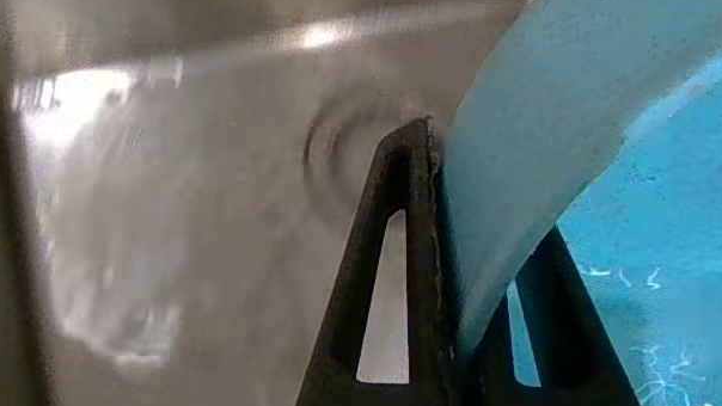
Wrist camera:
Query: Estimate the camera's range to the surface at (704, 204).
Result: Approximately 15.0cm.
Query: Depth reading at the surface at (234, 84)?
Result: It's roughly 51.0cm from the lens.
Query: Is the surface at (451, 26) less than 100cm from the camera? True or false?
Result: True.
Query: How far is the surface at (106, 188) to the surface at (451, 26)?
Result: 25.9cm or so.
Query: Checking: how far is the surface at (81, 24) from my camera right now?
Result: It's about 45.5cm away.
